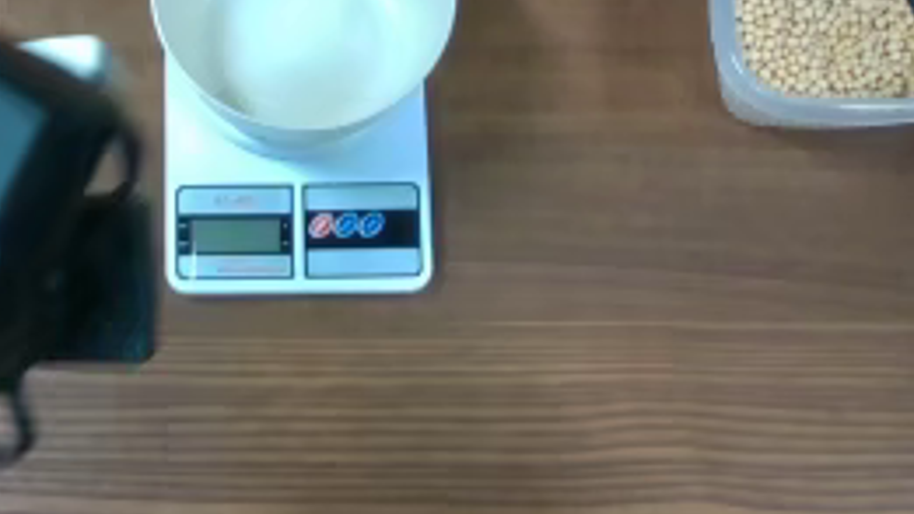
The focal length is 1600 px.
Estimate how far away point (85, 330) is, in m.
0.630
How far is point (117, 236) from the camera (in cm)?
62.2
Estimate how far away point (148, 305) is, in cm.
62.1
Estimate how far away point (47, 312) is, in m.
0.583
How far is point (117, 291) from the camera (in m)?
0.624
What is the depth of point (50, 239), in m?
0.536
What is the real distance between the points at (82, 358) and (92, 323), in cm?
1.5
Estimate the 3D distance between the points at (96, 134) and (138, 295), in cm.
11.4
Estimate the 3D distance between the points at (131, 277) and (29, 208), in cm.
10.6
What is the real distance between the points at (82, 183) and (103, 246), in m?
0.094
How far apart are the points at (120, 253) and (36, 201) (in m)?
0.104
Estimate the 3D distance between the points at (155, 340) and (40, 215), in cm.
11.7
